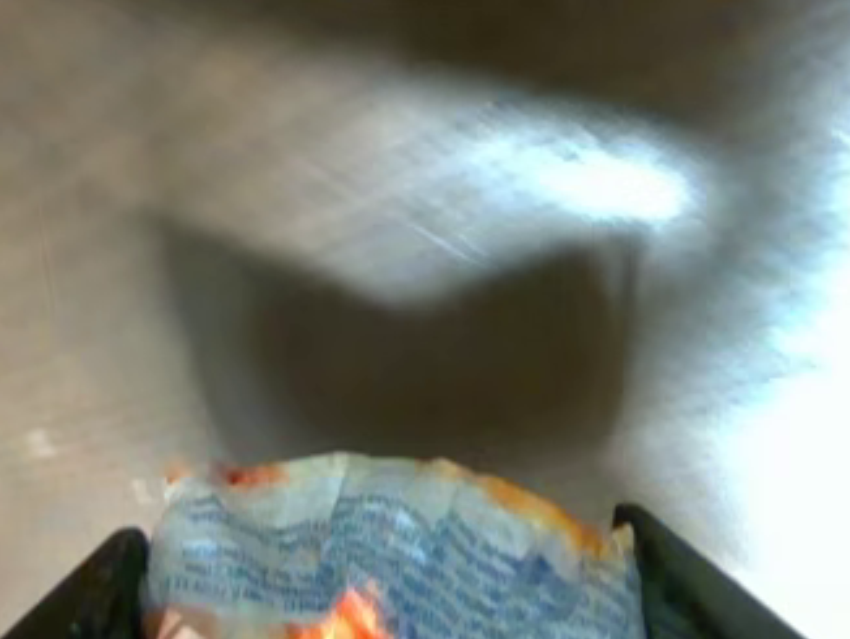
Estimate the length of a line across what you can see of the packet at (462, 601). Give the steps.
Real size ≈ 4.7 cm
Edges: (144, 601), (637, 601)
Apparent size = 637 - 144 = 493 px
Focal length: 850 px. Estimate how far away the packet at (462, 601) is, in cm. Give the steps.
Distance = focal length * real size / apparent size = 850 * 4.7 / 493 = 8.1 cm
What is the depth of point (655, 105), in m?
0.069
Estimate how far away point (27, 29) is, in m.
0.079
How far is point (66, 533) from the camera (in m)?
0.154
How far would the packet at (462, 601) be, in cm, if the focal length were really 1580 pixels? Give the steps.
Distance = focal length * real size / apparent size = 1580 * 4.7 / 493 = 15.1 cm
